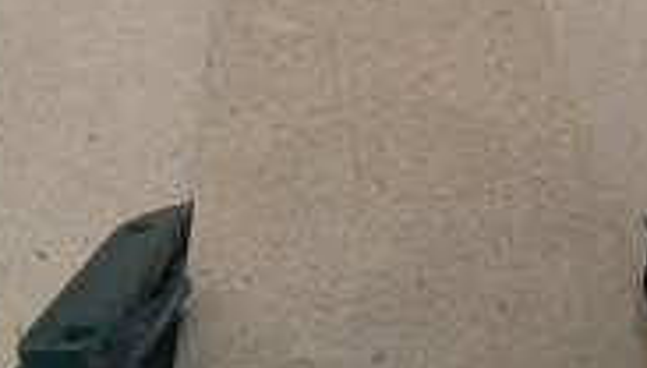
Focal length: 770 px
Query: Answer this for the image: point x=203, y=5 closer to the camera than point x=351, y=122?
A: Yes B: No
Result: B
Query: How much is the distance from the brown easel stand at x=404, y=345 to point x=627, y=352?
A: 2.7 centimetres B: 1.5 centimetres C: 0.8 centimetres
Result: A
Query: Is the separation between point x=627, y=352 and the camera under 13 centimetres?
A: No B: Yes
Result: B
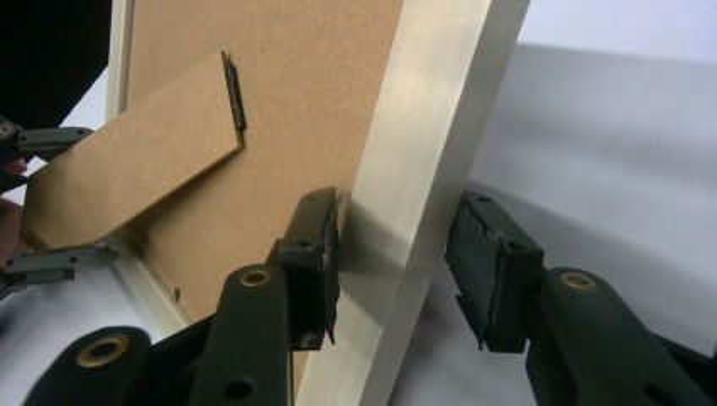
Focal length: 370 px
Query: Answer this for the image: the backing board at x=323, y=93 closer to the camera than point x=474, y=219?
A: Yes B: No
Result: B
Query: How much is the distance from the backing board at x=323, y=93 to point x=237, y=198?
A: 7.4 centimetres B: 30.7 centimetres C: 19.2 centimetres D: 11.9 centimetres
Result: A
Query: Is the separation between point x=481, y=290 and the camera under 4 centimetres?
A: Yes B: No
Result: B
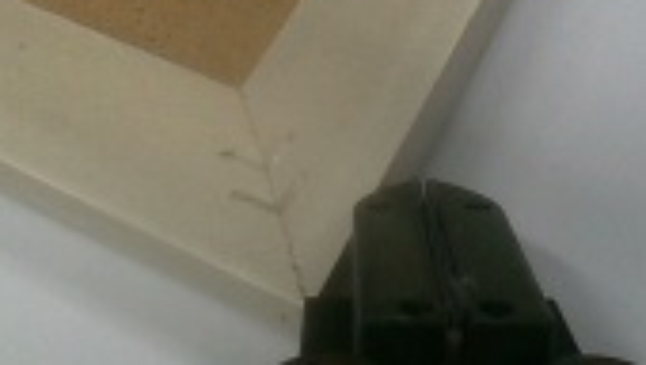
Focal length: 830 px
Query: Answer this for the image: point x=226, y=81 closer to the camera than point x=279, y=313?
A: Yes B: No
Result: B
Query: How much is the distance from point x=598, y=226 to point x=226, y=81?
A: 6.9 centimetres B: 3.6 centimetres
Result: A
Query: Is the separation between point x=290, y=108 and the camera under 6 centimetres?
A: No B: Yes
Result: A
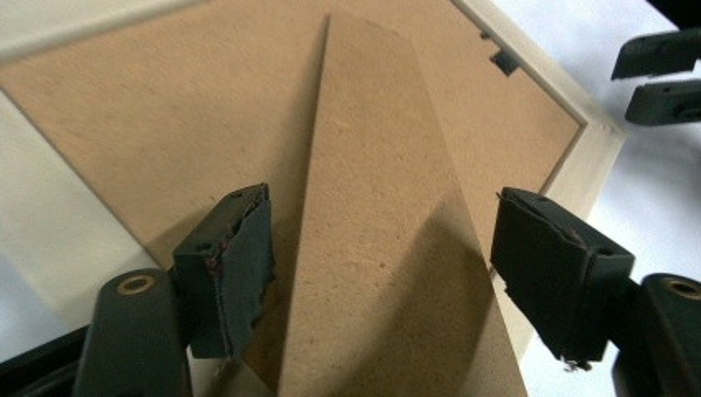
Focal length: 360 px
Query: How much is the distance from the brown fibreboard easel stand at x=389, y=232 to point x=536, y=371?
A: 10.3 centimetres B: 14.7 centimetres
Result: A
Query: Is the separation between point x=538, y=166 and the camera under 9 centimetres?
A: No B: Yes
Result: A
